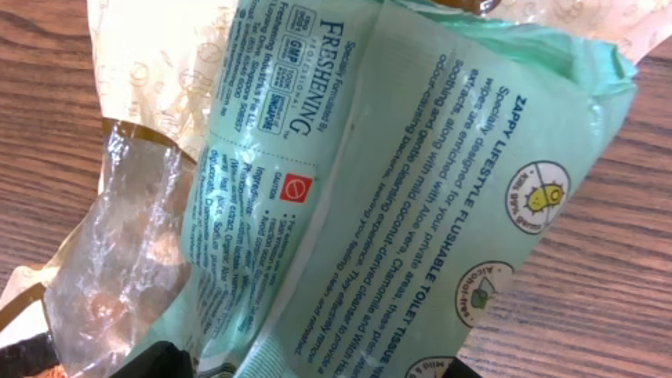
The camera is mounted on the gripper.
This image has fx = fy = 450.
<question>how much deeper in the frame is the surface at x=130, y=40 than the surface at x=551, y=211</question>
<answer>approx. 4.5 centimeters</answer>
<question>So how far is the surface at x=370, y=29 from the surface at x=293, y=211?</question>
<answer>approx. 3.4 centimeters</answer>
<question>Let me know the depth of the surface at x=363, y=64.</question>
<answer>approx. 7.6 centimeters</answer>
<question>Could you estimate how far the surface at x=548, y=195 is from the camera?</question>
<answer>approx. 7.9 centimeters</answer>
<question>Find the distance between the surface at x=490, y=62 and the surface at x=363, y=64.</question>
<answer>approx. 2.0 centimeters</answer>
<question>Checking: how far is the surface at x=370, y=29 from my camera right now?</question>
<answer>approx. 7.5 centimeters</answer>
